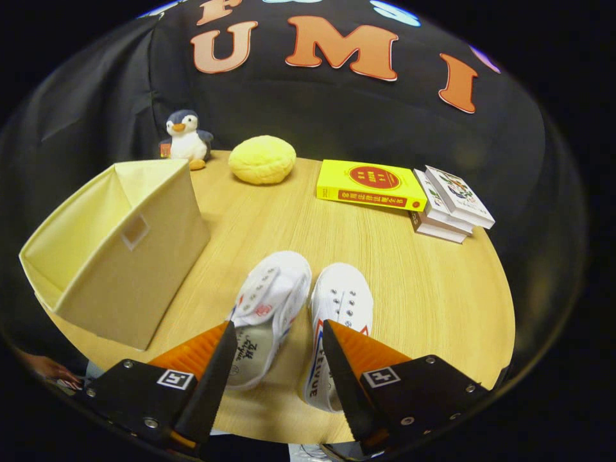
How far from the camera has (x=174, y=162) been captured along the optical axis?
238mm

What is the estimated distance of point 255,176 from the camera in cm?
47.5

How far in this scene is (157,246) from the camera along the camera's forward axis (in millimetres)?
214

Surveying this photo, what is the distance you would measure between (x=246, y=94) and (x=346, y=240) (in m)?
0.679

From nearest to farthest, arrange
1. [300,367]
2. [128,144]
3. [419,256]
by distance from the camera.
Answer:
[300,367] → [419,256] → [128,144]

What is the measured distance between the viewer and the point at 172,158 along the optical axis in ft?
1.651

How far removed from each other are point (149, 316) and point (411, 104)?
0.868 m

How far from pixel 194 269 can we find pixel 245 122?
65.9 centimetres

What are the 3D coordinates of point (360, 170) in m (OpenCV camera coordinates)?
(0.147, -0.187, 0.539)

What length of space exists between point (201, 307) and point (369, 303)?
0.799 feet

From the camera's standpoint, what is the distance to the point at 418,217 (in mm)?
449

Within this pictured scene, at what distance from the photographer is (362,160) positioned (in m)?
0.683

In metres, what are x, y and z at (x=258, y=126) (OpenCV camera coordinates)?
(-0.169, -0.449, 0.676)

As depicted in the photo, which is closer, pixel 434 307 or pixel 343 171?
pixel 434 307

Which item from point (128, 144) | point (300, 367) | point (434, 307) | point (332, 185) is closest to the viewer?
point (300, 367)

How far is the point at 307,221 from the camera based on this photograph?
1.416 ft

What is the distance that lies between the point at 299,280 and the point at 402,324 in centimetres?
19.3

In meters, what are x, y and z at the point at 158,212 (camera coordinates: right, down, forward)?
(-0.177, -0.028, 0.206)

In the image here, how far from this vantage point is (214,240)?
36.9cm

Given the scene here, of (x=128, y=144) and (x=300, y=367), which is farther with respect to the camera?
(x=128, y=144)

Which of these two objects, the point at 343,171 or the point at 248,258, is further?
the point at 343,171

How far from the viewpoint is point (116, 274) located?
5.71 inches

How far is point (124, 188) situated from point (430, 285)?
2.059 ft
